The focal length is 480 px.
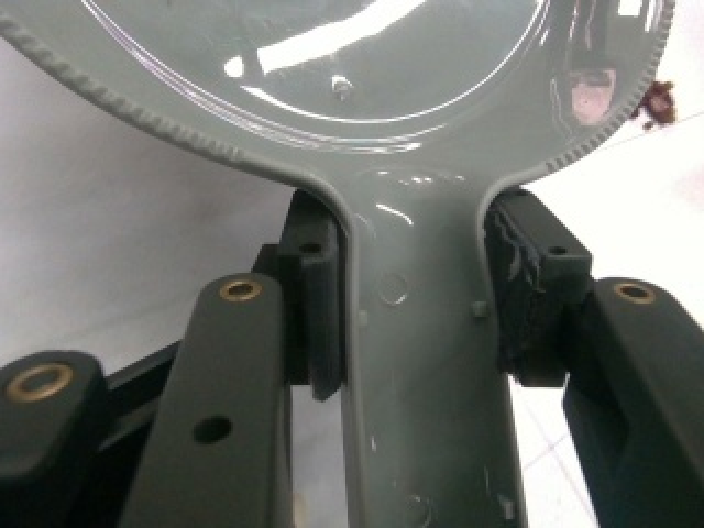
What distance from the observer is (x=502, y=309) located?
90 mm

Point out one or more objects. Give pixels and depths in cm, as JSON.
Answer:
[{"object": "dustpan", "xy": [375, 75], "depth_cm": 11.9}]

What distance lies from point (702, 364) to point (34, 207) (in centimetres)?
15.6

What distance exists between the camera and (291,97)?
0.111 m

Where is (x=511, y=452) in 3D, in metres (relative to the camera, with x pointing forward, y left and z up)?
(0.082, -0.028, -0.033)

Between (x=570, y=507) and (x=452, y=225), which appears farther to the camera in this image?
(x=570, y=507)

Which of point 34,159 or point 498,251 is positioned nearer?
point 498,251

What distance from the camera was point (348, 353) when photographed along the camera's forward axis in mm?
88

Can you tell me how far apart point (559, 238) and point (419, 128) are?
0.166 ft

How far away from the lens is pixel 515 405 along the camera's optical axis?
158 millimetres

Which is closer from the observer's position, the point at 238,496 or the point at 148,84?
the point at 238,496

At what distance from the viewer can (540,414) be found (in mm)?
159

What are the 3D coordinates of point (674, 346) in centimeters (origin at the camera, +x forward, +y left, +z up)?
(6.4, -4.5, -1.2)

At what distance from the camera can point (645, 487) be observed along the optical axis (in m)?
0.057

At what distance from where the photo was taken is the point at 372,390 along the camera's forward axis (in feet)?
0.282

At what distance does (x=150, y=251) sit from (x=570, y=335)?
0.375 feet

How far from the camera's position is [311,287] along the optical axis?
0.080 meters

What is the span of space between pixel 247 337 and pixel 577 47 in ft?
0.393
